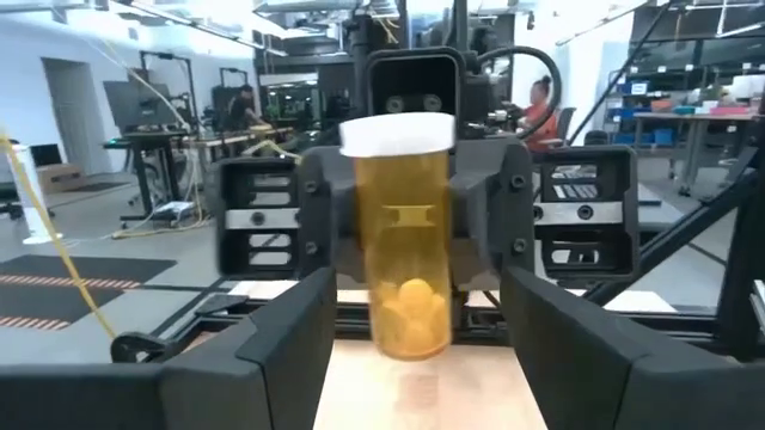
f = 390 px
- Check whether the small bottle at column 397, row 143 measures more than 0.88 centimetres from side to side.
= yes
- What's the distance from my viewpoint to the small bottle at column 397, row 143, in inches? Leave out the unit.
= 3.3
